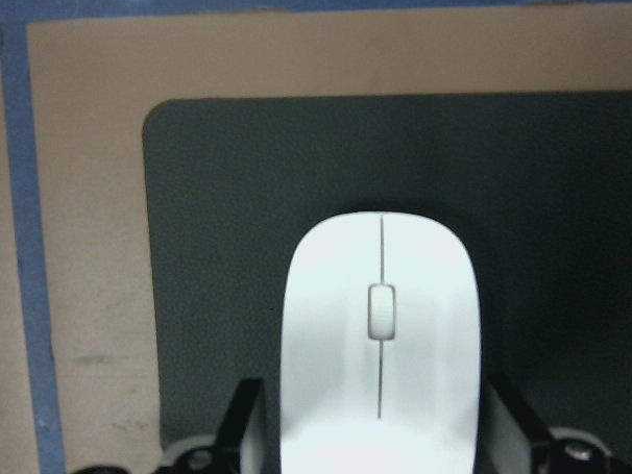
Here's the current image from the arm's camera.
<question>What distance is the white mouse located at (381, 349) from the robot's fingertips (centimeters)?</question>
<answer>2.8 cm.</answer>
